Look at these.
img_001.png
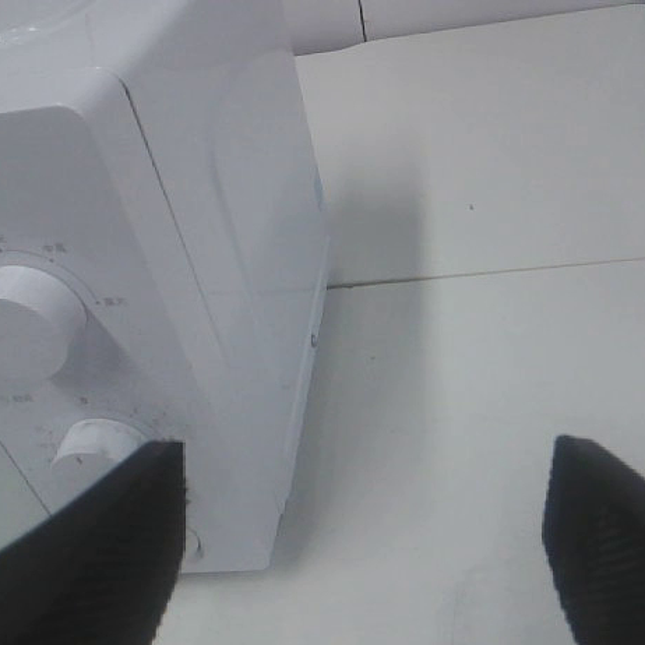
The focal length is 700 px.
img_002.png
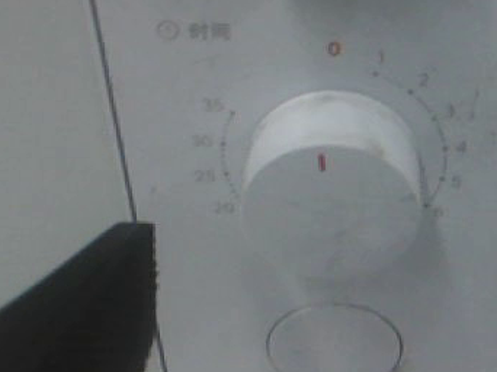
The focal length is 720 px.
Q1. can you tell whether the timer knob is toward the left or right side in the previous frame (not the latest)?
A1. left

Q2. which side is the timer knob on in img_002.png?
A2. right

